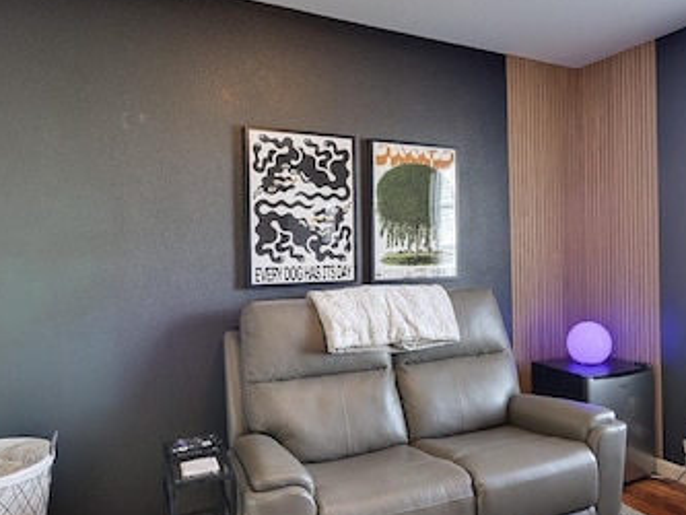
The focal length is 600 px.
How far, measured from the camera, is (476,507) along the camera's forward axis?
2.03 metres

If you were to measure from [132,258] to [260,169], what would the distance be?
2.20 feet

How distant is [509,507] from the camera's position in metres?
2.06

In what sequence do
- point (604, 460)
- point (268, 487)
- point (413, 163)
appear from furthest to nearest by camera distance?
point (413, 163), point (604, 460), point (268, 487)

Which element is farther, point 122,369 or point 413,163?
point 413,163

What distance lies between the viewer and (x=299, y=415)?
2.46 meters

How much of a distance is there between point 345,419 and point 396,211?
1175mm

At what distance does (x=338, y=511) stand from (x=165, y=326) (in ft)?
4.15

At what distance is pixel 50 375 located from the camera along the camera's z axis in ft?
8.67

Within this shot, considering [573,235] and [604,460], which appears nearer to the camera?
[604,460]

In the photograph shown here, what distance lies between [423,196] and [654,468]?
6.67 ft

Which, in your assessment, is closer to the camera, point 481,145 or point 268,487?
point 268,487

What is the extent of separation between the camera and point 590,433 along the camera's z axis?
2288 millimetres

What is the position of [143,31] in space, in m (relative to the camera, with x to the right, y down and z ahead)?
(-0.82, -0.97, 2.78)

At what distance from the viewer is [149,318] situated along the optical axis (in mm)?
2779

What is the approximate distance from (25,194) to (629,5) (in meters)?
2.78

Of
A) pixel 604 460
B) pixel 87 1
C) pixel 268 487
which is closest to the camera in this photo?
pixel 268 487

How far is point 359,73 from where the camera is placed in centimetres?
315

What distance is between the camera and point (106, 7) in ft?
8.96

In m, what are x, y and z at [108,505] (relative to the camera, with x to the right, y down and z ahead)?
(-0.94, 1.03, 2.70)

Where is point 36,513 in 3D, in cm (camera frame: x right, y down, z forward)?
(-101, 87, 225)

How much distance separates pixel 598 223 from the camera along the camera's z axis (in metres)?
3.58

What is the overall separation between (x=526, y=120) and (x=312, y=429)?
2.29m
